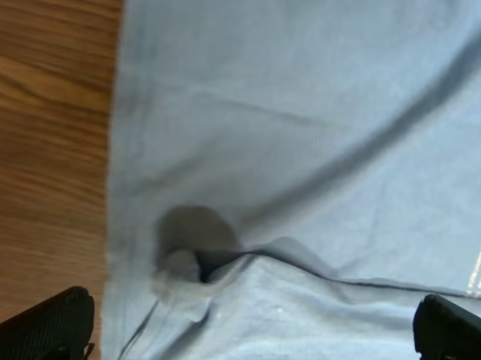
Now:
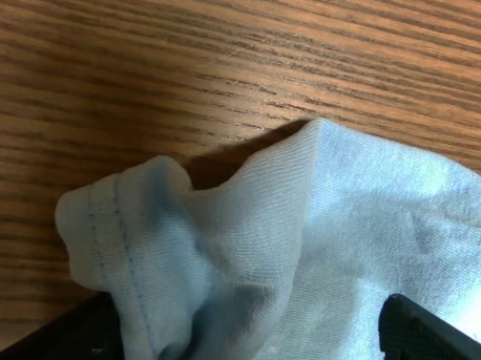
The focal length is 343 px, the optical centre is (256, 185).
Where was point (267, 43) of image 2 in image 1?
out of view
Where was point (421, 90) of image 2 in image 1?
out of view
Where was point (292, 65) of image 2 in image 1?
out of view
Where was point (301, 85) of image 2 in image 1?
out of view
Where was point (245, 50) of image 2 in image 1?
out of view
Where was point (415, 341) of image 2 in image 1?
on the gripper
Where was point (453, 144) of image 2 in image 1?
out of view
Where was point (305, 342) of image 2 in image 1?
out of view
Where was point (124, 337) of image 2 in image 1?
moved
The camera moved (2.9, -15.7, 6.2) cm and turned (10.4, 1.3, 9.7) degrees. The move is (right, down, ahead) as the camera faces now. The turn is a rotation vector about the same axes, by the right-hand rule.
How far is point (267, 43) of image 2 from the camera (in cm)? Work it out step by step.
Match in image 1: out of view, so can't triangulate
Depth ≈ 9.5 cm
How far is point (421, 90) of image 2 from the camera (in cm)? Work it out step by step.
Match in image 1: out of view, so can't triangulate
Depth ≈ 10.7 cm
